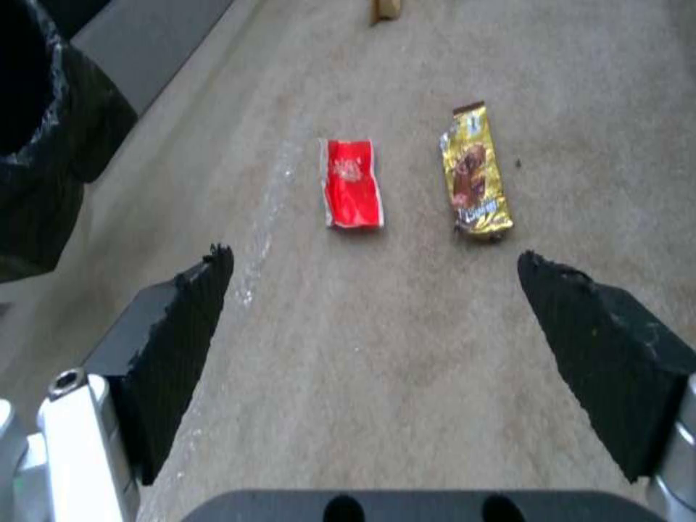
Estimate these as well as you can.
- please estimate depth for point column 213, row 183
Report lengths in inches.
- About 27 inches
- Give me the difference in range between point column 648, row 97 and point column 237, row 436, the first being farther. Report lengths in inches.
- About 3 inches
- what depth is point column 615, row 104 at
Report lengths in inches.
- About 20 inches
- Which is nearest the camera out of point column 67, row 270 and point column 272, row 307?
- Point column 272, row 307
